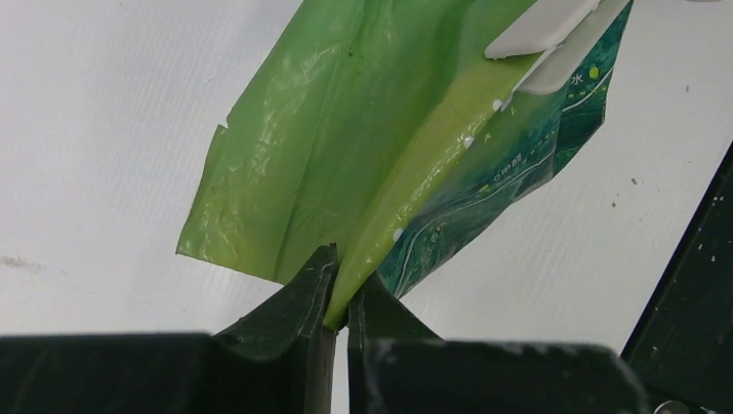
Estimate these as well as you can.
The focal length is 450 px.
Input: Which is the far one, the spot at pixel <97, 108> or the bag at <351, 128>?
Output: spot at pixel <97, 108>
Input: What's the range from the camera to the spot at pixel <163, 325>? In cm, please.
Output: 30.5
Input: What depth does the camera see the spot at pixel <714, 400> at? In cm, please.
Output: 35.1
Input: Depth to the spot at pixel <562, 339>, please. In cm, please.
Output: 33.3
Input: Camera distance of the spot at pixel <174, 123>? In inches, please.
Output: 11.0
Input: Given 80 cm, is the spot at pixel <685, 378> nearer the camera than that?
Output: yes
